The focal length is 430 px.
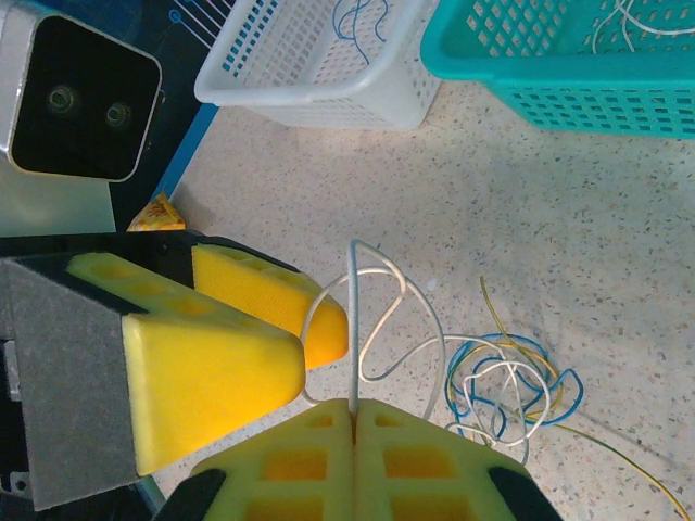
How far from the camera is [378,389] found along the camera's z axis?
1.018 feet

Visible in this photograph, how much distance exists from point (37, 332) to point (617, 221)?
0.288 m

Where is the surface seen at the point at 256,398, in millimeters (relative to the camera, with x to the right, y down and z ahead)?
(-20, 29, 93)

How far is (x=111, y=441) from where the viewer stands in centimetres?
8.6

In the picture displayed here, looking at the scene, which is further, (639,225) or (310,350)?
(639,225)

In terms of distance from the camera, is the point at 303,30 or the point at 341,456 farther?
the point at 303,30

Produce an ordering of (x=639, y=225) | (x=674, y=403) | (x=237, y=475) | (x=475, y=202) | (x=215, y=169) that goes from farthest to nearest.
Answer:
(x=215, y=169) > (x=475, y=202) > (x=639, y=225) > (x=674, y=403) > (x=237, y=475)

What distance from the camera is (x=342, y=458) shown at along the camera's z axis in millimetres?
67

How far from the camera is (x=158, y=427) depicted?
85mm

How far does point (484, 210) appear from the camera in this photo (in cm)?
31.3

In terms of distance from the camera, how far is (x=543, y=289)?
10.56 inches

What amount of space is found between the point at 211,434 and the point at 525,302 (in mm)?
232

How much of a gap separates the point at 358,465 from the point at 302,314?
0.242 ft

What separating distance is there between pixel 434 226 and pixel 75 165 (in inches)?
9.97

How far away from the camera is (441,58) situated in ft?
0.801

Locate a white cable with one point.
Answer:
[353,326]

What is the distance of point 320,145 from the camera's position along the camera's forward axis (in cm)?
45.3

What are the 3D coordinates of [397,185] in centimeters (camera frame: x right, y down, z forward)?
(4.3, -7.0, 37.1)
